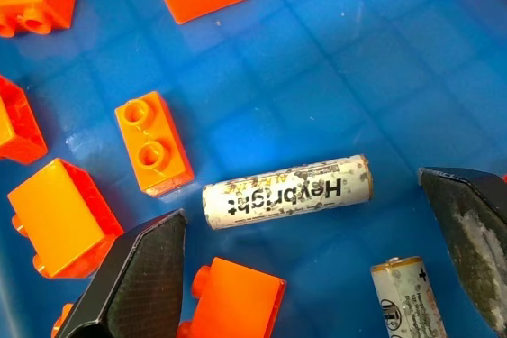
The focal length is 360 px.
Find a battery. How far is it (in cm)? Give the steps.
Pixel: (336, 183)
Opposite edges: (203, 209), (371, 176)
Apparent size = √((371 - 203)² + (209 - 176)²) = 171 px
Physical size ≈ 4.7 cm
Distance = focal length × physical size / apparent size = 360 × 4.7 / 171 = 9.9 cm
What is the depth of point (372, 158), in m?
0.11
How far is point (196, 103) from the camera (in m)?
0.12
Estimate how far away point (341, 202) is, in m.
0.10
